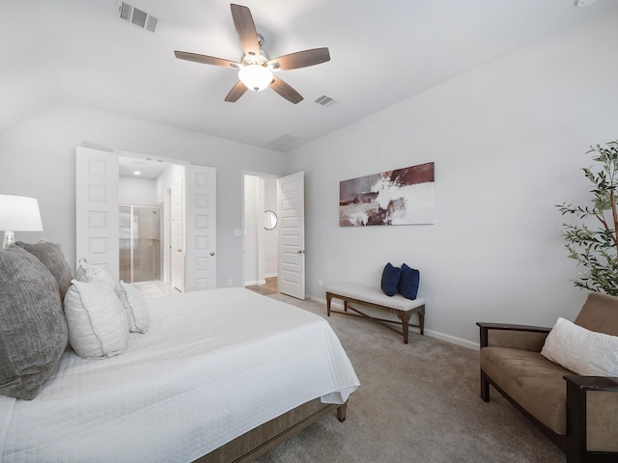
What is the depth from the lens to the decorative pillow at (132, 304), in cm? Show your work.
Opposite edges: (122, 280), (140, 333)
Real size parallel to the image plane ≈ 33.2 cm
Size in pixels = √((140 − 122)² + (333 − 280)²) = 56 px
Focal length ≈ 260 px
Depth = focal length × real size ÷ size in pixels = 260 × 33.2 ÷ 56 = 154.1 cm
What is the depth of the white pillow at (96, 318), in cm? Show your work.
Opposite edges: (96, 279), (96, 359)
Real size parallel to the image plane ≈ 36.5 cm
Size in pixels = 359 − 279 = 80 px
Depth = focal length × real size ÷ size in pixels = 260 × 36.5 ÷ 80 = 118.6 cm
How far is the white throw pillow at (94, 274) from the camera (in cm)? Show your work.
Opposite edges: (76, 273), (116, 282)
Real size parallel to the image plane ≈ 23.9 cm
Size in pixels = √((116 − 76)² + (282 − 273)²) = 41 px
Depth = focal length × real size ÷ size in pixels = 260 × 23.9 ÷ 41 = 151.6 cm
